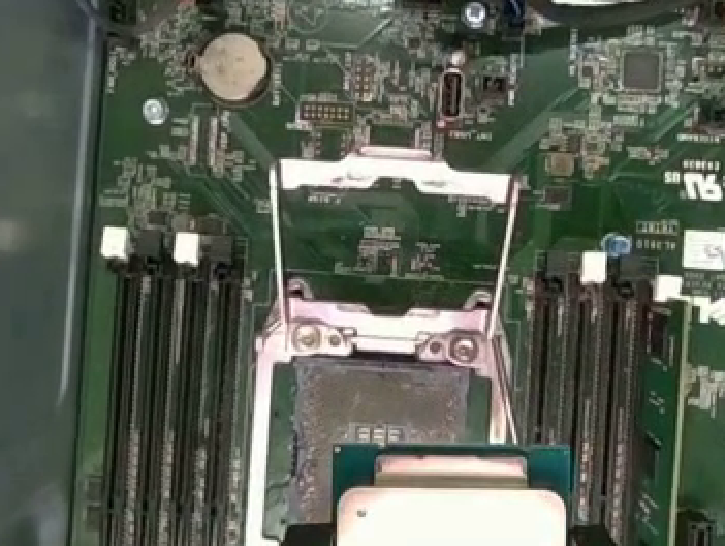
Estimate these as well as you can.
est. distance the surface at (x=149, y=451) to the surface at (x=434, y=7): 15.7 centimetres
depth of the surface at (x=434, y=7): 24.1 centimetres
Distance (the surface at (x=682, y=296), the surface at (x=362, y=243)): 9.8 centimetres
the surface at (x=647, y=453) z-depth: 23.1 centimetres
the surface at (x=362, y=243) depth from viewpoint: 24.7 centimetres
